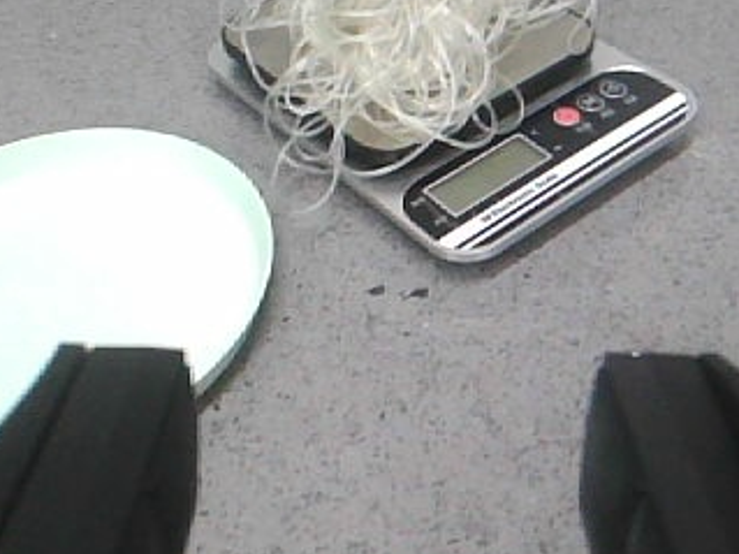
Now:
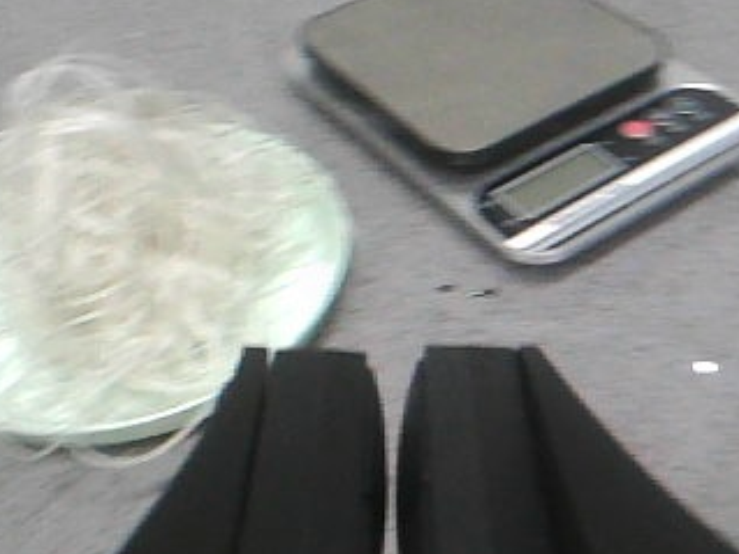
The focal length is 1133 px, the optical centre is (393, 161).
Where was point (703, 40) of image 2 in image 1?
[634, 18]
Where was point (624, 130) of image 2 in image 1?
[554, 119]
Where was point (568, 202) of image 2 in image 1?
[499, 196]
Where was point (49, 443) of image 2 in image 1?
out of view
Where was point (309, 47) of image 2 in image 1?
[235, 45]
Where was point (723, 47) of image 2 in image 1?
[654, 24]
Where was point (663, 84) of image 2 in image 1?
[594, 68]
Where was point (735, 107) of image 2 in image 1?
[666, 88]
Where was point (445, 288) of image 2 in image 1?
[377, 290]
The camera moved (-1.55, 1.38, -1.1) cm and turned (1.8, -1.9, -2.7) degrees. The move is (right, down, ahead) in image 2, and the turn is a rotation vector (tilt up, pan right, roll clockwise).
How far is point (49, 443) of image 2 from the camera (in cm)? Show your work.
Match in image 1: out of view, so can't triangulate
Depth ≈ 41.5 cm
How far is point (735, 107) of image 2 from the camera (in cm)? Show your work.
Match in image 1: (666, 88)
Lens distortion: small
Without the rotation = (666, 88) rotated by (-1.8, 1.9, 2.7) degrees = (708, 137)
Disparity in y = 137 - 107 = 30 px
Pixels from centre = 137 - 161 = -24 px
Depth = (focal length × move down - pixels from centre × move ahead) / disparity = (1133 × 1.38 - (-24) × (-1.1)) / 30 = (1563.54 - 26.4) / 30 = 1537.14 / 30 = 51.2 cm
